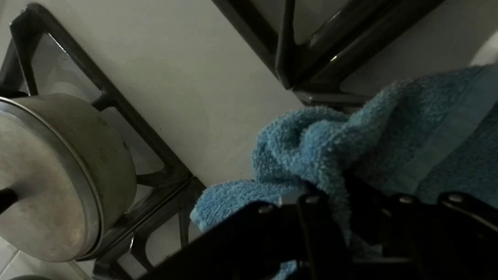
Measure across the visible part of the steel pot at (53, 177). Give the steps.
Real span ≈ 15.6 cm
Opposite edges: (53, 94), (53, 261)
Span in pixels = 261 - 94 = 167 px
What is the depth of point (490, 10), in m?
0.21
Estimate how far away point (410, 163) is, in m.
0.15
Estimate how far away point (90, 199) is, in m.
0.27
